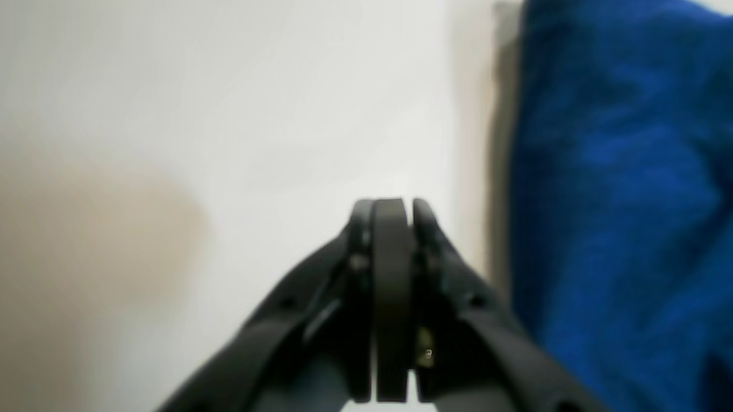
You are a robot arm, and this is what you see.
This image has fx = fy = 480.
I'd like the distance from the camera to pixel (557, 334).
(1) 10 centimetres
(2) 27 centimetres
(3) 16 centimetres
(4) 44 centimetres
3
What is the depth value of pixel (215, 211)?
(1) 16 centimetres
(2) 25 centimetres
1
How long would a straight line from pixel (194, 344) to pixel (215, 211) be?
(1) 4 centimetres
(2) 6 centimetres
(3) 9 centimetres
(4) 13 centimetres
1
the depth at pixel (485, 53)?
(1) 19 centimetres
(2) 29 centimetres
1
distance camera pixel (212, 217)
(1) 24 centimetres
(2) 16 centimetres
2
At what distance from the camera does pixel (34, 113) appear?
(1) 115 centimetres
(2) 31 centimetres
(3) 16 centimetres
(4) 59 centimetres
3
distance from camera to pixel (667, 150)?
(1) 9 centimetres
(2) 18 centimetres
2
